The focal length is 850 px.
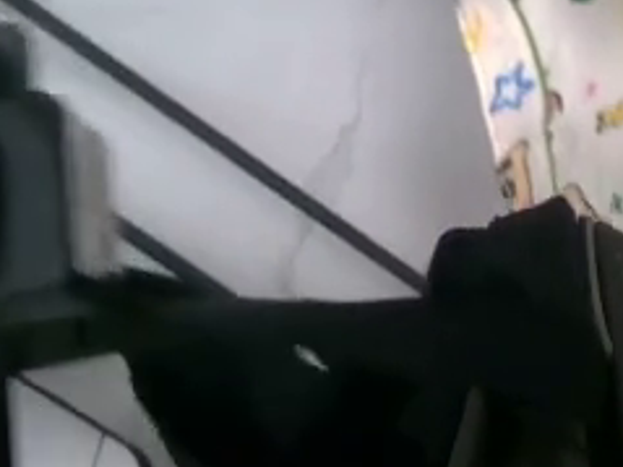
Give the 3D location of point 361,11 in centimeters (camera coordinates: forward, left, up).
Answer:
(111.2, -6.8, 28.4)

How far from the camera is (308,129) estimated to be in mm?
1043

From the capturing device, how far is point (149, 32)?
1040 mm

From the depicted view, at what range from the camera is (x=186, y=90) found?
1025mm

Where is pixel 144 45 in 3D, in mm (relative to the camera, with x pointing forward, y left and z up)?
(1033, 180, 212)

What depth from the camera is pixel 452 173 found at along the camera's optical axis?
1.066 m

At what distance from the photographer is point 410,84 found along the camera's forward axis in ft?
3.585

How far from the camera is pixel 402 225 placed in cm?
102.7

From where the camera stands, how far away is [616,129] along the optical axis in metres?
0.363

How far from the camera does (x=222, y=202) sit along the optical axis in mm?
987

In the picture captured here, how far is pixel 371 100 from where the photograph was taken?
1075 mm

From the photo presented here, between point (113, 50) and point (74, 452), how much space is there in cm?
53.0

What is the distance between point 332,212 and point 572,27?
2.029 feet

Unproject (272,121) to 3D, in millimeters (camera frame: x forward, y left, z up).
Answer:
(1037, 39, 131)
